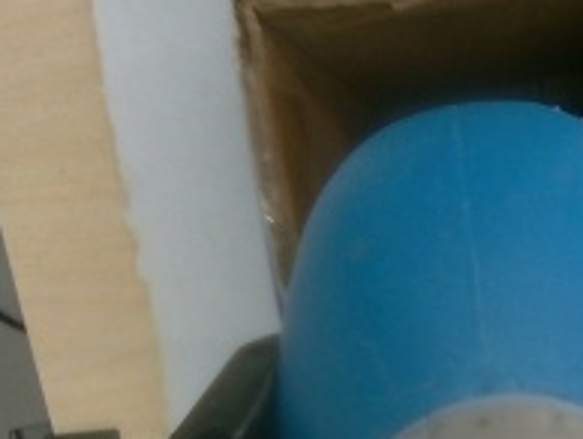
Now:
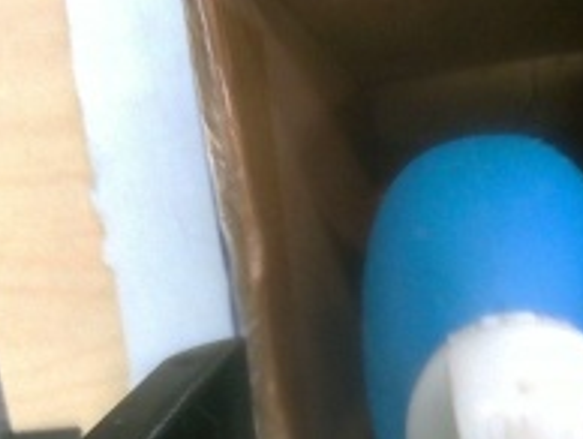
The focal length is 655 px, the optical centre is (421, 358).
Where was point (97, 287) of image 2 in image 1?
[131, 297]
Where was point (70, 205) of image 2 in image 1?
[103, 222]
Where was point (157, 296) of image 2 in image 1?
[188, 306]
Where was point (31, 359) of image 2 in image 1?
[70, 366]
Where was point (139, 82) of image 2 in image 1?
[167, 105]
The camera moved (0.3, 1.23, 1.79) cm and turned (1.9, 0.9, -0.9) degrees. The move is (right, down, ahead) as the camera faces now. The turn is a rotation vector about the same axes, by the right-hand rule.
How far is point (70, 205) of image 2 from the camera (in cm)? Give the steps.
Same point in image 1: (103, 222)
Lens distortion: small
Corrected for the turn = (103, 222) rotated by (-1.9, -0.9, 0.9) degrees = (94, 238)
Shift in y = 238 - 205 = 33 px
Pixels from centre = 238 - 358 = -120 px
Depth = (focal length * move down - pixels from centre * move ahead) / shift = (655 * 1.23 - (-120) * 1.79) / 33 = (805.65 - (-214.8)) / 33 = 1020.45 / 33 = 30.9 cm
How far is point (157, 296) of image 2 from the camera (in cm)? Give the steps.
Same point in image 1: (188, 306)
Lens distortion: small
Corrected for the turn = (188, 306) rotated by (-1.9, -0.9, 0.9) degrees = (178, 324)
Shift in y = 324 - 296 = 28 px
Pixels from centre = 324 - 358 = -34 px
Depth = (focal length * move down - pixels from centre * move ahead) / shift = (655 * 1.23 - (-34) * 1.79) / 28 = (805.65 - (-60.86)) / 28 = 866.51 / 28 = 30.9 cm
